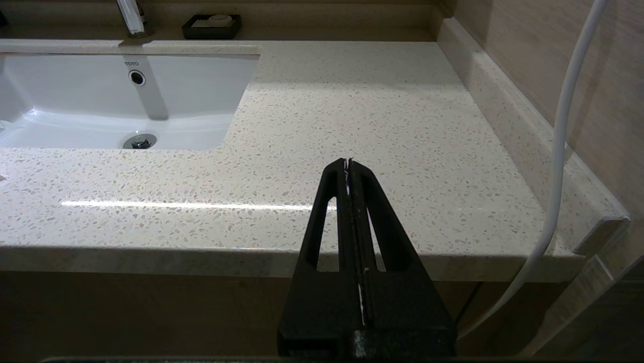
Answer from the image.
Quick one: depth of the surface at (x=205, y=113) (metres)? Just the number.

0.593

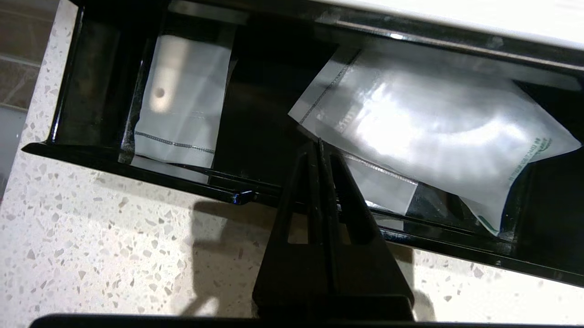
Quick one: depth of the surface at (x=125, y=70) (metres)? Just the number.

0.151

